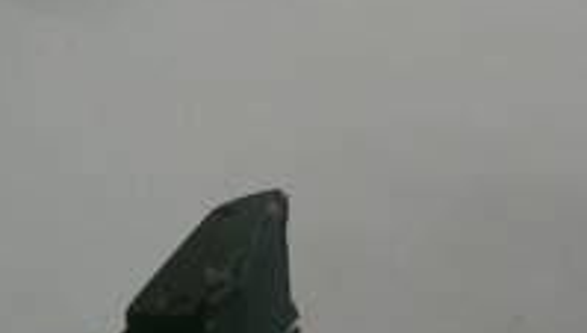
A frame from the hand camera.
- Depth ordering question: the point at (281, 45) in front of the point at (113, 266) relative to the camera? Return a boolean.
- False
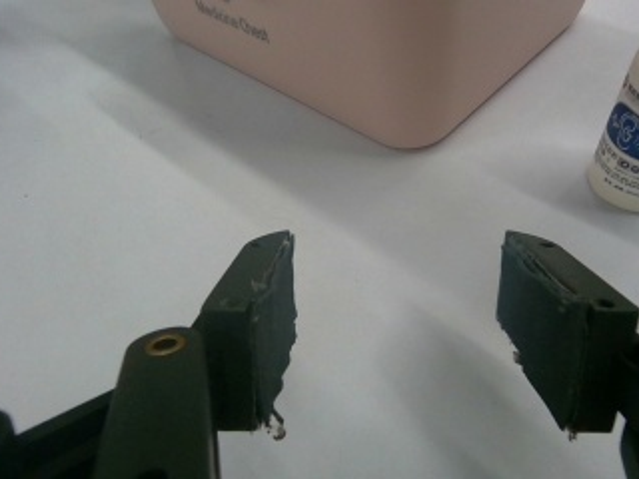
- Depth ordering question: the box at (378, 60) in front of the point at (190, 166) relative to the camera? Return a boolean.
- True
